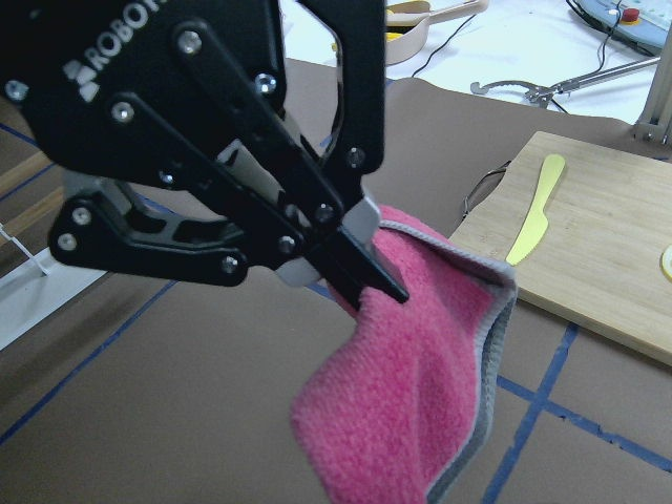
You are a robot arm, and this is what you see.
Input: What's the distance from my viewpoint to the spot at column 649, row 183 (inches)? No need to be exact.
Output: 20 inches.
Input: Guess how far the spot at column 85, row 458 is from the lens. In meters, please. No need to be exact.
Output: It's roughly 0.44 meters from the lens.
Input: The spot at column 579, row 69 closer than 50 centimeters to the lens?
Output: no
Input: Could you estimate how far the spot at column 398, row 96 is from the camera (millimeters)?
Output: Depth: 754 millimeters.
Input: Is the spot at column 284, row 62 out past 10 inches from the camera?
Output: no
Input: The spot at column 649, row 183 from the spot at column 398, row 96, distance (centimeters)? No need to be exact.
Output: Looks like 38 centimeters.
